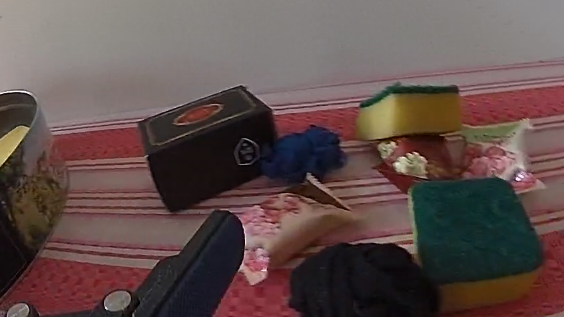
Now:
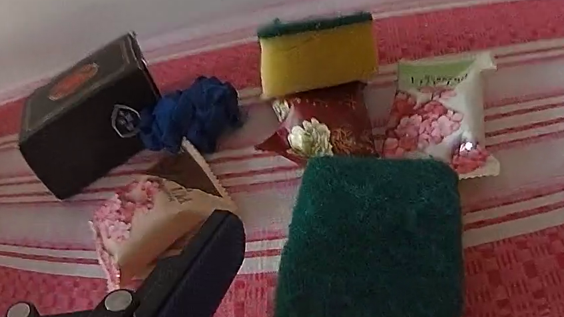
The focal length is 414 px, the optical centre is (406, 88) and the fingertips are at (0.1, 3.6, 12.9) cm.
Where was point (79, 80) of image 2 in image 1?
[205, 113]
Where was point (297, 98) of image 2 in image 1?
[403, 139]
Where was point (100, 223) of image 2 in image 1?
[243, 225]
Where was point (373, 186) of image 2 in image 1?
[469, 189]
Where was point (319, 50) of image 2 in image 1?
[423, 107]
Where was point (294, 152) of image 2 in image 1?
[401, 175]
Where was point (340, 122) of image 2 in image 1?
[433, 157]
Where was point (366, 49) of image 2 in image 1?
[455, 110]
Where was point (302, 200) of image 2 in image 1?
[417, 203]
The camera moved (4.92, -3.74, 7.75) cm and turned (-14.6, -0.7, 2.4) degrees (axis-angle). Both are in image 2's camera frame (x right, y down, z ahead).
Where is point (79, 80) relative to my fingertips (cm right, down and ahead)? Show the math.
In image 1: (205, 113)
Lens distortion: too large to triangulate
Estimated depth ≈ 17.8 cm
Right of the camera ≈ -18.3 cm
Down from the camera ≈ -0.4 cm
From the fingertips = (right, down, depth) − fingertips = (-18.3, -0.4, 17.8) − (0.1, 3.6, 12.9) = (-18.4, -4.0, 4.9) cm
Between the fingers? no
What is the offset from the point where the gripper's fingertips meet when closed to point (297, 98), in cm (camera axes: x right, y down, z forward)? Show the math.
In image 1: (403, 139)
Lens distortion: small
With the camera's turn undone = (403, 139) rotated by (14.6, 0.7, -2.4) degrees = (408, 33)
Parallax in x = 408 − 297 = 111 px
Pixels from centre = 408 − 406 = 2 px
Depth = (focal length × move right − pixels from centre × move ahead) / parallax = (414 × 4.92 − 2 × 7.75) / 111 = (2036.88 − 15.5) / 111 = 2021.38 / 111 = 18.2 cm
Right of the camera = (x − centre x) × depth / focal length = (297 − 406) × 18.2 / 414 = -4.8 cm
Down from the camera = (y − centre y) × depth / focal length = (98 − 88) × 18.2 / 414 = 0.4 cm
From the fingertips = (right, down, depth) − fingertips = (-4.8, 0.4, 18.2) − (0.1, 3.6, 12.9) = (-4.9, -3.2, 5.3) cm
Between the fingers? no
